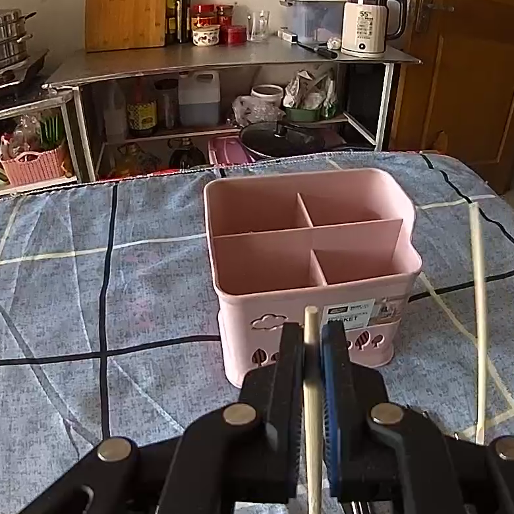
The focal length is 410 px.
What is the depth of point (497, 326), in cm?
37.5
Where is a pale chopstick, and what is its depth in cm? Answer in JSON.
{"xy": [314, 393], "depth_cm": 11.1}
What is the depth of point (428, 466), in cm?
6.4
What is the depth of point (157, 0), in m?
1.223
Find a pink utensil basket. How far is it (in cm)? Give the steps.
Pixel: (295, 241)
Opposite edges: (214, 284), (420, 258)
Size in pixels = √((420 − 214)² + (284 − 258)²) = 208 px
Physical size ≈ 15.4 cm
Distance = focal length × physical size ÷ size in pixels = 410 × 15.4 ÷ 208 = 30.4 cm
